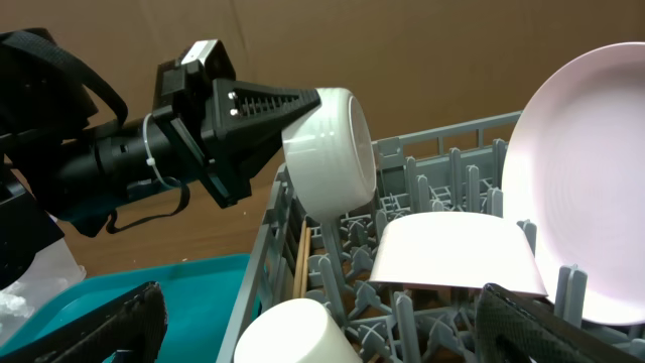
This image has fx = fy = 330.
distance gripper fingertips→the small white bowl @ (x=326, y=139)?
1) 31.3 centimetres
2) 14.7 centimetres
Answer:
2
